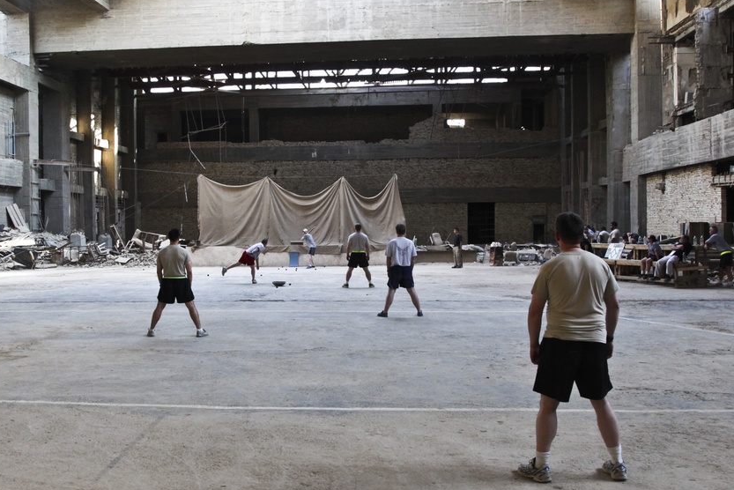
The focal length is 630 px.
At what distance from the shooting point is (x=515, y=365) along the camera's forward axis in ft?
20.1

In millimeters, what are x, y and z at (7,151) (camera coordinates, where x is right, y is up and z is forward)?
(-14776, 3855, 25345)

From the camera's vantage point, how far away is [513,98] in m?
34.4

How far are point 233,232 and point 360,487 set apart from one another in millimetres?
20901

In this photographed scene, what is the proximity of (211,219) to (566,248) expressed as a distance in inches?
833

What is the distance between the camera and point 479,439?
397 centimetres

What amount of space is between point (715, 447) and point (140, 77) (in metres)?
31.8

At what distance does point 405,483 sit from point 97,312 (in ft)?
26.6

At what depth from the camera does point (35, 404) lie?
15.2ft

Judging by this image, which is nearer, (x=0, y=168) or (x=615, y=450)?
(x=615, y=450)

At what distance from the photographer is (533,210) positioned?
3325cm

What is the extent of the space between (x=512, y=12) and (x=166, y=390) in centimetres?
2133

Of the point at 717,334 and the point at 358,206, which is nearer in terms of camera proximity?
the point at 717,334

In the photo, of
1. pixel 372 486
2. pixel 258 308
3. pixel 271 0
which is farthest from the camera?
pixel 271 0

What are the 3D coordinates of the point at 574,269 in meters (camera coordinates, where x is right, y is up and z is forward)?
(1.11, -0.13, 3.44)

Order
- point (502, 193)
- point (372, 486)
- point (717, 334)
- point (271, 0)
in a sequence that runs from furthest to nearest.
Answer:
1. point (502, 193)
2. point (271, 0)
3. point (717, 334)
4. point (372, 486)

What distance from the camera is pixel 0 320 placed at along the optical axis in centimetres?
916

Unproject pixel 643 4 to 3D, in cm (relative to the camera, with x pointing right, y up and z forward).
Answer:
(970, 843, 2232)

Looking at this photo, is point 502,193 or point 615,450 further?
point 502,193

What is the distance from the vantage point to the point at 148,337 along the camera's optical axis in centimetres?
766

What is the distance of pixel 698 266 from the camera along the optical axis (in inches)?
548

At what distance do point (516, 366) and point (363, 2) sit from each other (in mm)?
19723

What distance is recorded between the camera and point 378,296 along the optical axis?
1218 centimetres
